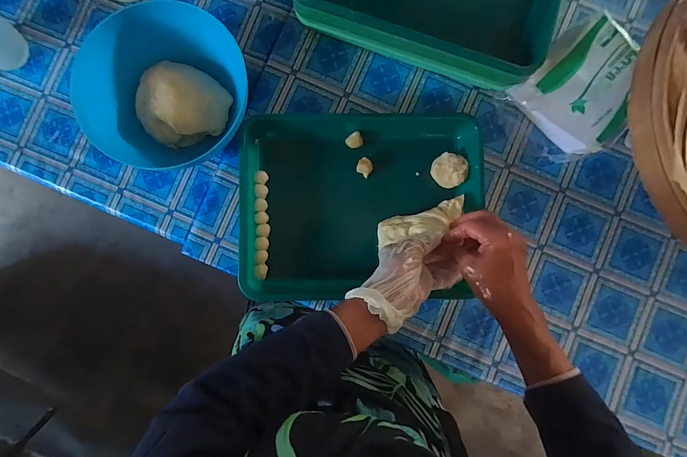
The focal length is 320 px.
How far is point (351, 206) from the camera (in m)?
0.467
